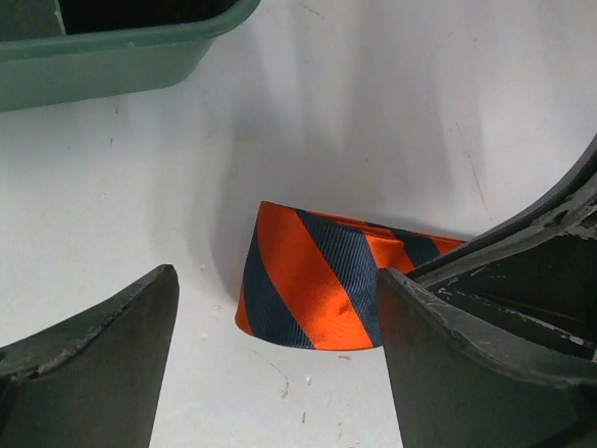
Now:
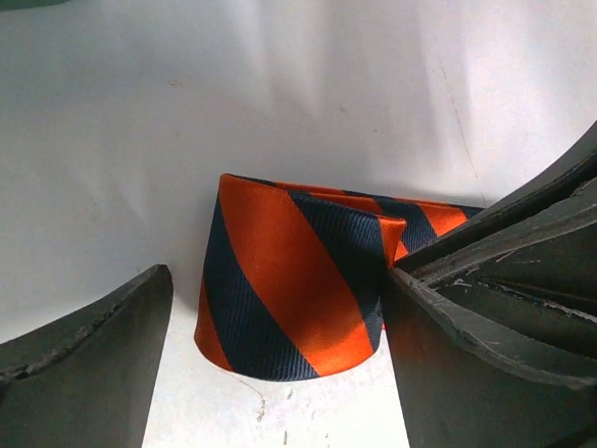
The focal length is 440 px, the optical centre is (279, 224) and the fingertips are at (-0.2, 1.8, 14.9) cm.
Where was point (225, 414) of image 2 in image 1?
[255, 388]
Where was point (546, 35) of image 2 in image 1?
[566, 103]
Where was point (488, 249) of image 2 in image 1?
[464, 264]
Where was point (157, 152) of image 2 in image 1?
[220, 186]
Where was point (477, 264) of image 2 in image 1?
[455, 276]
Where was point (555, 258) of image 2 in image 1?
[516, 274]
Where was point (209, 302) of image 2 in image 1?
[245, 295]
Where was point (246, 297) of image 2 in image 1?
[269, 292]
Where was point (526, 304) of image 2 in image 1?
[493, 310]
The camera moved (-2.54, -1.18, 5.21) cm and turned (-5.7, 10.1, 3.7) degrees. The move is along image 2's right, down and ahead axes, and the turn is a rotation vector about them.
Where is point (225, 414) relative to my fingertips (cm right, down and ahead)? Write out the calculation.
Same point in image 1: (255, 388)
Lens distortion: small
With the camera's turn undone = (255, 388) rotated by (5.7, -10.1, -3.7) degrees = (187, 347)
Parallax in y = 347 - 414 = -67 px
Pixels from centre = 347 - 224 = 123 px
Depth = (focal length * move down - pixels from centre * move ahead) / parallax = (440 * (-1.18) - 123 * 5.21) / (-67) = (-519.2 - 640.83) / (-67) = -1160.03 / (-67) = 17.3 cm
Right of the camera = (x - centre x) * depth / focal length = (225 - 279) * 17.3 / 440 = -2.1 cm
Down from the camera = (y - centre y) * depth / focal length = (414 - 224) * 17.3 / 440 = 7.5 cm
From the fingertips = (right, down, depth) - fingertips = (-2.1, 7.5, 17.3) - (-0.2, 1.8, 14.9) = (-1.9, 5.7, 2.4) cm
Is that point where the fingertips would close? no
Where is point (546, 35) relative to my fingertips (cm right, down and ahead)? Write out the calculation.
Same point in image 1: (566, 103)
Lens distortion: small
With the camera's turn undone = (566, 103) rotated by (5.7, -10.1, -3.7) degrees = (464, 53)
Parallax in x = 464 - 546 = -82 px
Pixels from centre = 464 - 279 = 185 px
Depth = (focal length * move right - pixels from centre * move ahead) / parallax = (440 * (-2.54) - 185 * 5.21) / (-82) = (-1117.6 - 963.85) / (-82) = -2081.45 / (-82) = 25.4 cm
Right of the camera ≈ 15.6 cm
Down from the camera ≈ -11.1 cm
From the fingertips = (right, down, depth) - fingertips = (15.6, -11.1, 25.4) - (-0.2, 1.8, 14.9) = (15.8, -12.9, 10.5) cm
Is that point where the fingertips would close? no
